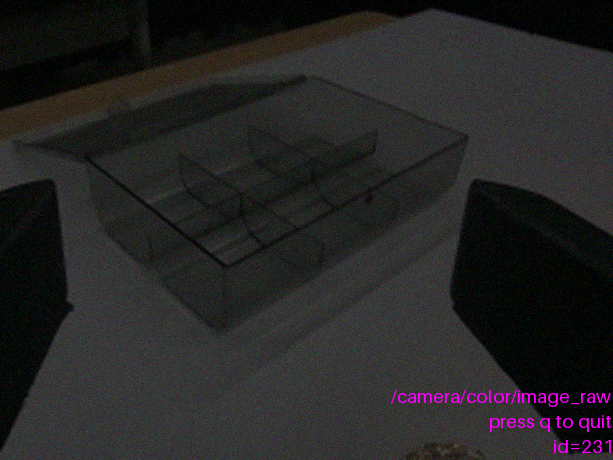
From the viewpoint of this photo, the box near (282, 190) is 346mm away.
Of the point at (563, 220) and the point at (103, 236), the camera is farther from the point at (103, 236).
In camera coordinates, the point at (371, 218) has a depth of 302mm.
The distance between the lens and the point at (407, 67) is 559mm.
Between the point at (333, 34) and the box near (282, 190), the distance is 390mm.
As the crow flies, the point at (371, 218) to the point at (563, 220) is 207mm.
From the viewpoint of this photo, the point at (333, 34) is 674mm away.
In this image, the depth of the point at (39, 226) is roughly 88mm.
